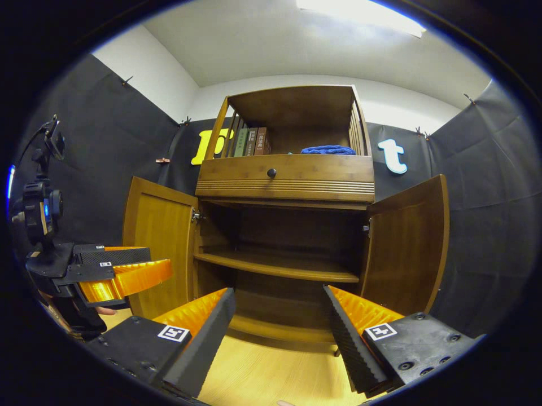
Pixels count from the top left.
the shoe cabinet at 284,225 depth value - 83.2 centimeters.
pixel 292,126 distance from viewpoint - 90.8 centimeters.
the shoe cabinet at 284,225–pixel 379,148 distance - 82.0 centimeters.
